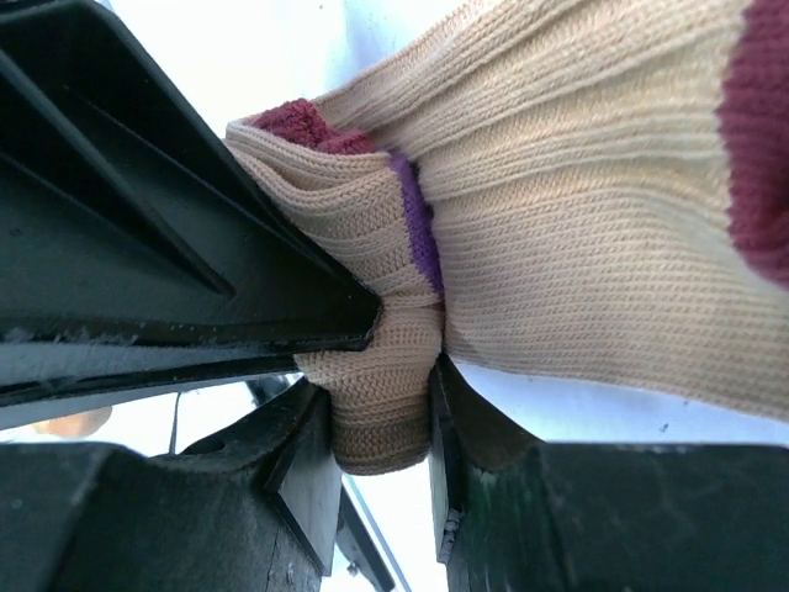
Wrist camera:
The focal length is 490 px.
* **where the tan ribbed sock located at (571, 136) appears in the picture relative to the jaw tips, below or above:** Above
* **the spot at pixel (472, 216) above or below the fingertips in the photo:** Above
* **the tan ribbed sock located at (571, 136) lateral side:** Right
